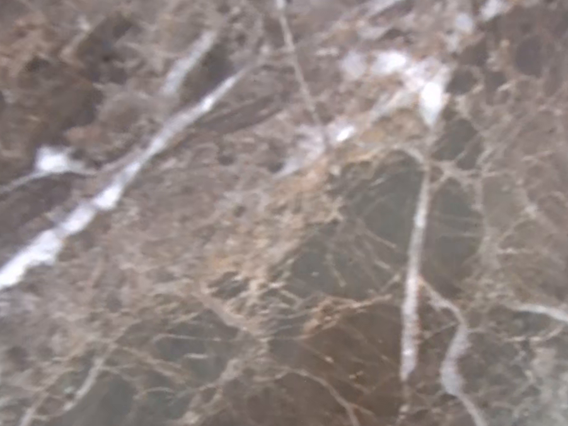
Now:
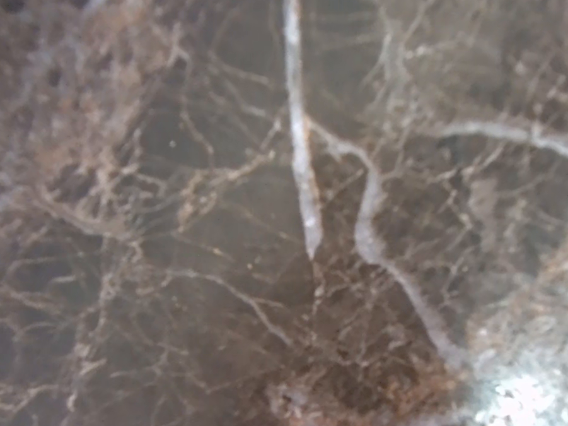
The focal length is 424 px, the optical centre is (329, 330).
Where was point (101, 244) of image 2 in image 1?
[236, 335]
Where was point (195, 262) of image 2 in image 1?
[308, 365]
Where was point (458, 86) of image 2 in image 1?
[533, 279]
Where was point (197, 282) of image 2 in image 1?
[306, 380]
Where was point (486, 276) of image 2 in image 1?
[542, 423]
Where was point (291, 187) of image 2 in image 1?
[398, 323]
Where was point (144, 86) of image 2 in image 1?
[304, 231]
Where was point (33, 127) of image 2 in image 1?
[211, 240]
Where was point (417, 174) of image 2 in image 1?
[496, 333]
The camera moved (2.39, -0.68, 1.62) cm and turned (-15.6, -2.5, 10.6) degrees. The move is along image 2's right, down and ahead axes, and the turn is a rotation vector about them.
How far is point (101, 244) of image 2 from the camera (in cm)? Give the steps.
Match in image 1: (236, 335)
Lens distortion: small, but non-square pixels can throw off triangulation
Estimated depth ≈ 8.1 cm
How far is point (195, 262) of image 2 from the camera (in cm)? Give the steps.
Match in image 1: (308, 365)
Lens distortion: small
Corrected for the turn = (308, 365) rotated by (15.6, 2.5, -10.6) degrees = (322, 251)
Disparity in x = 322 − 195 = 127 px
Pixels from centre = 322 − 329 = -7 px
Depth = (focal length × move right − pixels from centre × move ahead) / disparity = (424 × 2.39 − (-7) × 1.62) / 127 = (1013.36 − (-11.34)) / 127 = 1024.7 / 127 = 8.1 cm
